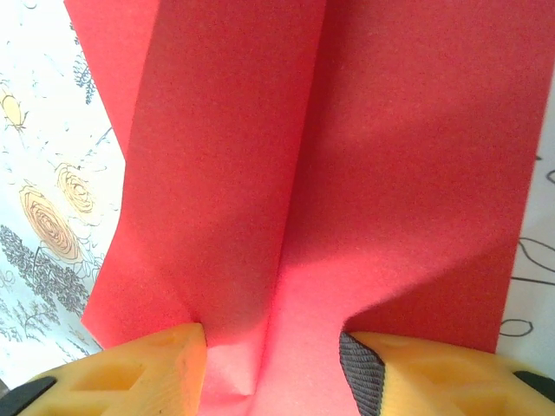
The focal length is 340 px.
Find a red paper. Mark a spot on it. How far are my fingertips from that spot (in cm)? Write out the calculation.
Where the fingertips would meet: pixel (284, 336), depth ≈ 9.3 cm
Red paper: pixel (422, 121), depth ≈ 5.7 cm
Forward = object depth - fingertip depth = 5.7 - 9.3 = -3.6 cm
Right of the fingertips ≈ 2.3 cm
Down from the fingertips ≈ -5.0 cm
Straight-line distance = √(forward² + right² + down²) = √((-3.6)² + 2.3² + (-5.0)²) = 6.6 cm
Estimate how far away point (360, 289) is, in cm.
7.8
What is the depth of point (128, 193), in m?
0.10
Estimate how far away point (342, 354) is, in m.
0.09
